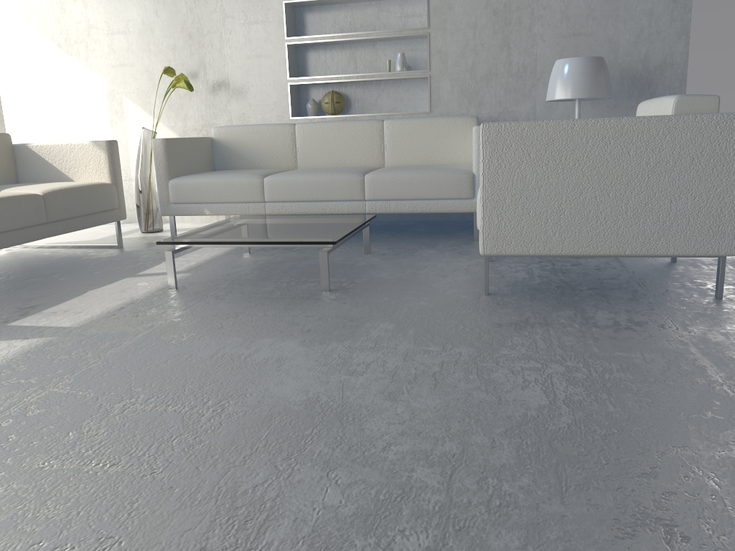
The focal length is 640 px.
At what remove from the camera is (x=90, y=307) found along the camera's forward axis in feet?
7.52

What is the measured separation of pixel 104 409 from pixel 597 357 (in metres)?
1.18

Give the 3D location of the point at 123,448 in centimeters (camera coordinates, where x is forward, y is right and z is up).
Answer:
(123, -47, -33)

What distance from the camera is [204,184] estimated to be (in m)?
3.56

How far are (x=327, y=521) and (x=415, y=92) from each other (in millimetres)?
3660

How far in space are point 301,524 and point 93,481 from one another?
40 cm

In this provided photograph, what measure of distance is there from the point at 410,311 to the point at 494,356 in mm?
483

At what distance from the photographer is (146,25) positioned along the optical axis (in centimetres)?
430

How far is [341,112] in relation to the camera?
4.29 meters

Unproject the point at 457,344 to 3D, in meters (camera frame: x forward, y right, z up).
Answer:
(1.74, 0.25, -0.19)

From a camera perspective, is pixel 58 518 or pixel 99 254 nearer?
pixel 58 518

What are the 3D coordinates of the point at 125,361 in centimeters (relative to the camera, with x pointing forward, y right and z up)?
(171, -65, -23)

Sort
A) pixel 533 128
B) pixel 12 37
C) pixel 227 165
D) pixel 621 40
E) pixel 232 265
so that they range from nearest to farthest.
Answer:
pixel 533 128, pixel 232 265, pixel 621 40, pixel 227 165, pixel 12 37

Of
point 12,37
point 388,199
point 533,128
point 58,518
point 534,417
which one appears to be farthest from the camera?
point 12,37

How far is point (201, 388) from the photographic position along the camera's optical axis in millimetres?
1506

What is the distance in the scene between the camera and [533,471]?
3.57 ft

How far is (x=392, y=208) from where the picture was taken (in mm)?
3387

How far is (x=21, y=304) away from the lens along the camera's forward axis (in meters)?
2.37

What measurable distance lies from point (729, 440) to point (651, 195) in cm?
102

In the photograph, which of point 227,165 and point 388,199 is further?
point 227,165

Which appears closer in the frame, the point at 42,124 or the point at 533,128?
the point at 533,128

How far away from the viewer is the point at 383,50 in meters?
4.22

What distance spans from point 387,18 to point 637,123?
262 cm
